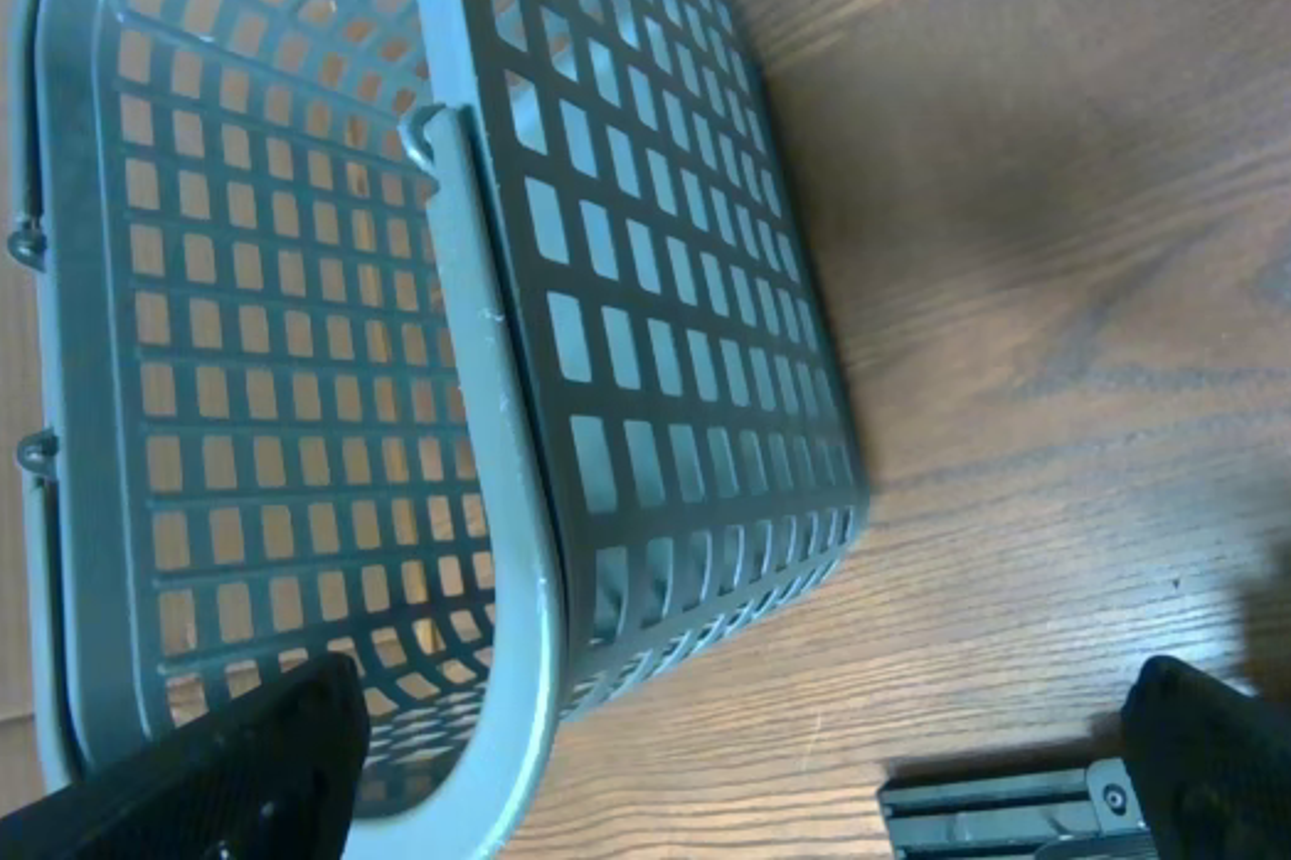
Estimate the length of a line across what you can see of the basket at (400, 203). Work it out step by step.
Physical size ≈ 31.2 cm
Opposite edges: (48, 413), (846, 413)
Apparent size = 846 - 48 = 798 px
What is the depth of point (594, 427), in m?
0.195
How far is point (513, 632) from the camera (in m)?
0.163
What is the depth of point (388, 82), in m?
0.434
